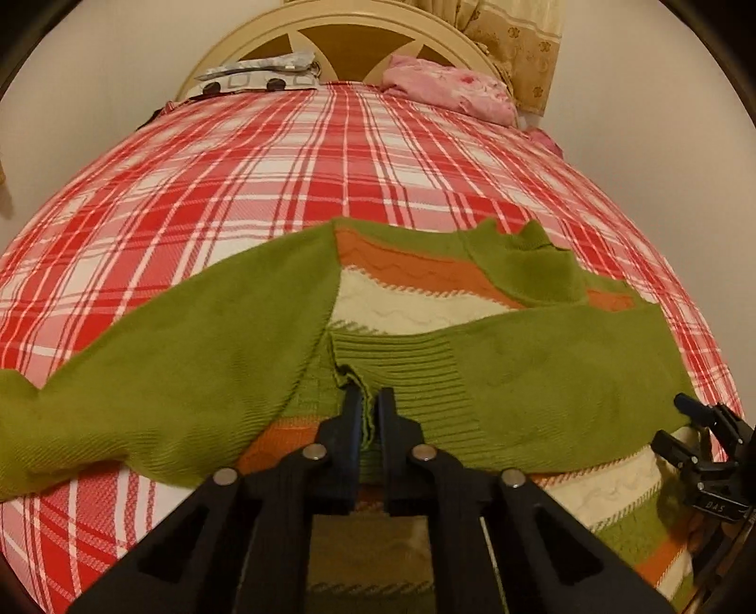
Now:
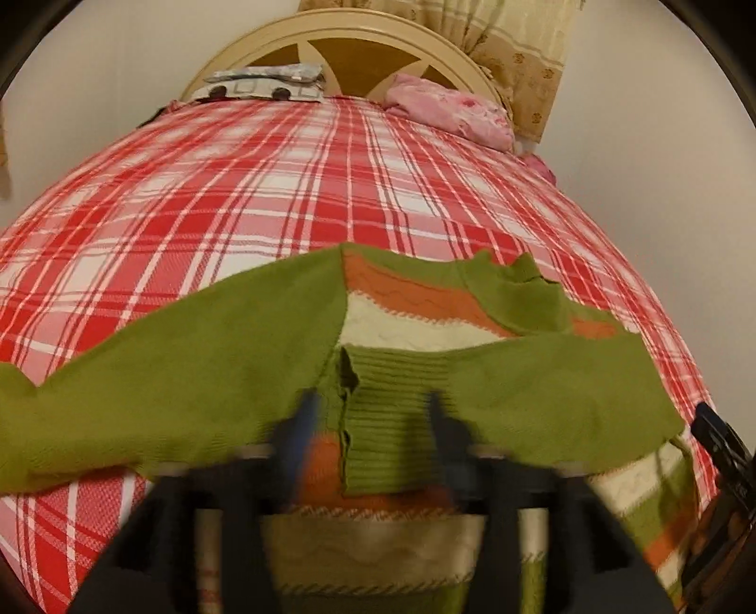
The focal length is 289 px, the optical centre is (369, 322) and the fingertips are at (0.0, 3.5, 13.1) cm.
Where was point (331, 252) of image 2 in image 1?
[323, 229]
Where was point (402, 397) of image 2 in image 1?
[400, 377]
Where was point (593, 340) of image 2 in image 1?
[609, 311]
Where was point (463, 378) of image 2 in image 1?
[470, 354]
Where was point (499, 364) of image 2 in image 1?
[508, 339]
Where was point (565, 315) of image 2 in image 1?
[579, 285]
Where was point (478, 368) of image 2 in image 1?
[486, 343]
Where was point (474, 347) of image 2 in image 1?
[480, 321]
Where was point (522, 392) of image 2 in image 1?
[535, 368]
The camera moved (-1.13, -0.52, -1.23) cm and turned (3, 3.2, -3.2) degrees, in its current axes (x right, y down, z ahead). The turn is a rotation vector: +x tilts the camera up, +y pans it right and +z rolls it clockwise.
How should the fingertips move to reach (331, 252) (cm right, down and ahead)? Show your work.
Match in image 1: (323, 229)
Lens distortion: small
Corrected for the turn = (323, 229) rotated by (-3, -3.2, 3.2) degrees = (312, 242)
Parallax in x = 312 - 331 = -19 px
Pixels from centre = 312 - 369 = -57 px
Depth = (focal length * move right - pixels from centre * move ahead) / parallax = (289 * (-1.13) - (-57) * (-1.23)) / (-19) = (-326.57 - 70.11) / (-19) = -396.68 / (-19) = 20.9 cm
Right of the camera = (x - centre x) * depth / focal length = (331 - 369) * 20.9 / 289 = -2.7 cm
Down from the camera = (y - centre y) * depth / focal length = (252 - 322) * 20.9 / 289 = -5.1 cm
From the fingertips = (right, down, depth) - fingertips = (-2.7, -5.1, 20.9) - (0.0, 3.5, 13.1) = (-2.7, -8.6, 7.8) cm
Is that point where the fingertips would close? no
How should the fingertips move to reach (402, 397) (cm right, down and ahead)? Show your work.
Match in image 1: (400, 377)
Lens distortion: small
Corrected for the turn = (400, 377) rotated by (-3, -3.2, 3.2) degrees = (380, 394)
Parallax in x = 380 - 402 = -22 px
Pixels from centre = 380 - 369 = 11 px
Depth = (focal length * move right - pixels from centre * move ahead) / parallax = (289 * (-1.13) - 11 * (-1.23)) / (-22) = (-326.57 - (-13.53)) / (-22) = -313.04 / (-22) = 14.2 cm
Right of the camera = (x - centre x) * depth / focal length = (402 - 369) * 14.2 / 289 = 1.6 cm
Down from the camera = (y - centre y) * depth / focal length = (397 - 322) * 14.2 / 289 = 3.7 cm
From the fingertips = (right, down, depth) - fingertips = (1.6, 3.7, 14.2) - (0.0, 3.5, 13.1) = (1.6, 0.2, 1.1) cm
Is that point where the fingertips would close? maybe
